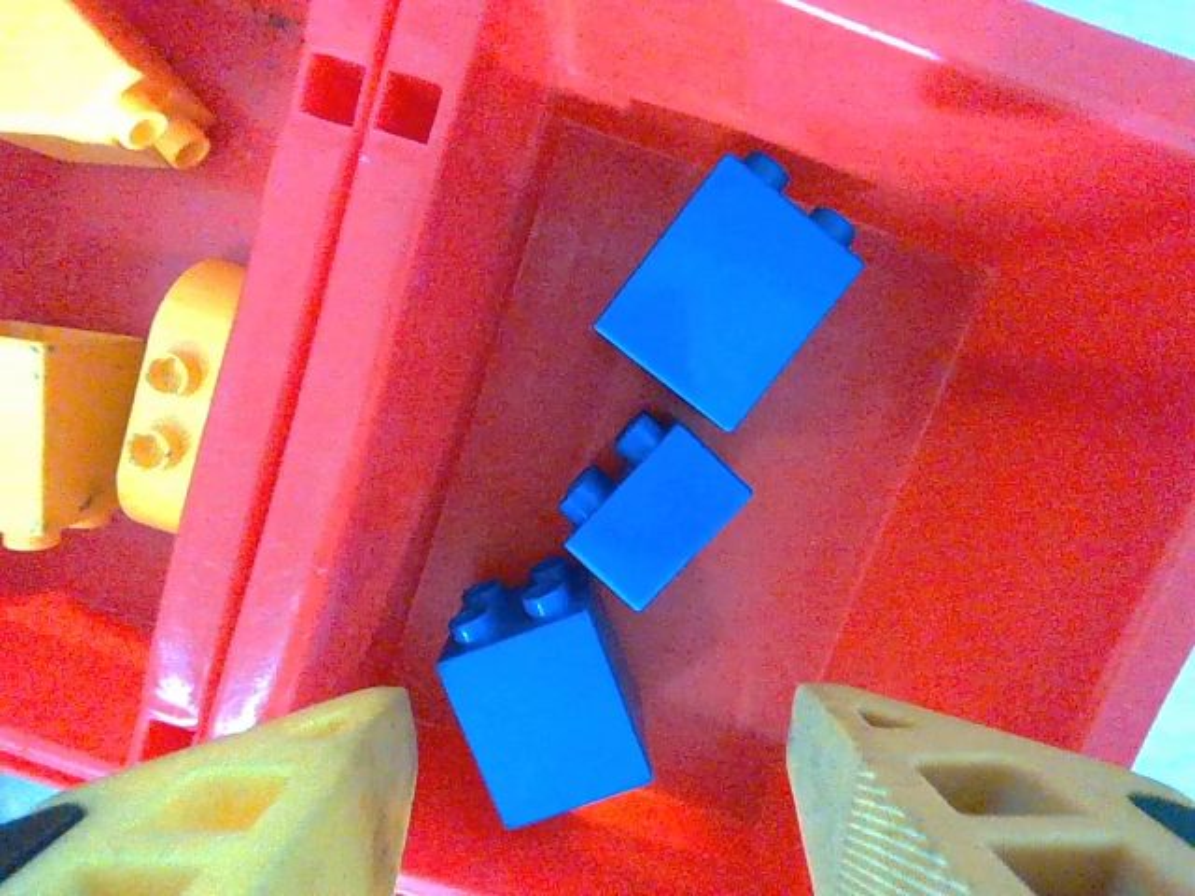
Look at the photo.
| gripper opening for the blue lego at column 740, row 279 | 3 centimeters. |
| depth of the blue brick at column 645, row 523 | 14 centimeters. |
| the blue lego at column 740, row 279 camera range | 13 centimeters. |
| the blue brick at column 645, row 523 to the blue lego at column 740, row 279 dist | 5 centimeters. |
